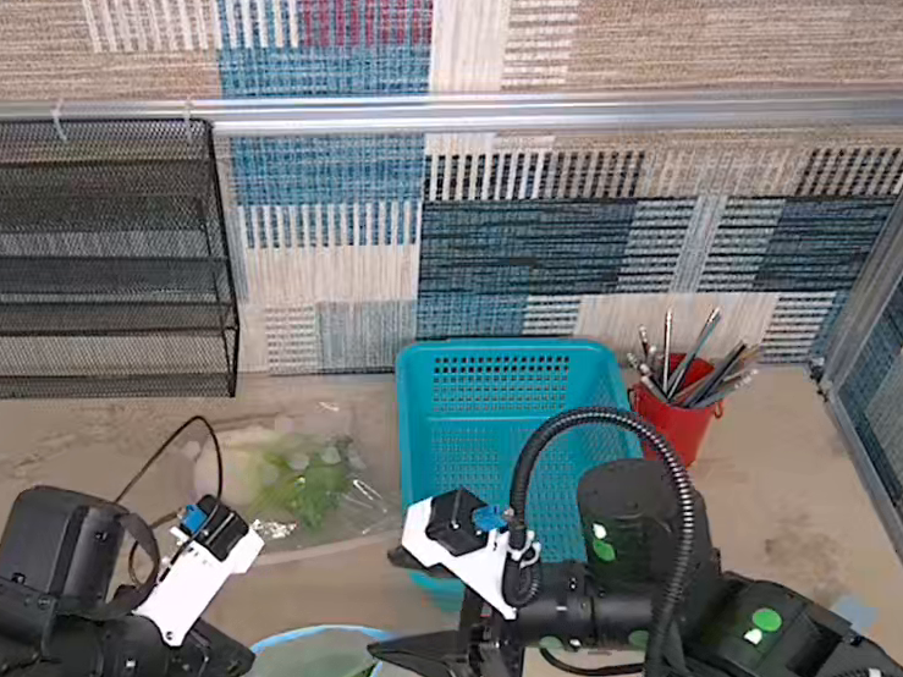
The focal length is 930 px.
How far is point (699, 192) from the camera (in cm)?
106.7
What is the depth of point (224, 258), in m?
1.085
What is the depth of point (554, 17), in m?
0.900
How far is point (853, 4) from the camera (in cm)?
89.4
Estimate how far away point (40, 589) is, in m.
0.498
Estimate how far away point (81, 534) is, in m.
0.516
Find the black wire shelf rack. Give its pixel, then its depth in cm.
(29, 251), 110.9 cm
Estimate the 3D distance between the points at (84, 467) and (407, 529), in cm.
67.9
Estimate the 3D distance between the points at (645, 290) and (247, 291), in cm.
50.4
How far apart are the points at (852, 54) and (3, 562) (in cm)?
94.4
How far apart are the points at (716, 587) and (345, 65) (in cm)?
65.3
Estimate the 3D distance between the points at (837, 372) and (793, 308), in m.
0.119
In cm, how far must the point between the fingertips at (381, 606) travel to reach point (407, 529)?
10.9
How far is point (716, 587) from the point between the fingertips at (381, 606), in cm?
22.8
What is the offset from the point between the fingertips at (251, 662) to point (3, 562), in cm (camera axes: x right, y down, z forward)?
-11.5, -9.2, -17.7
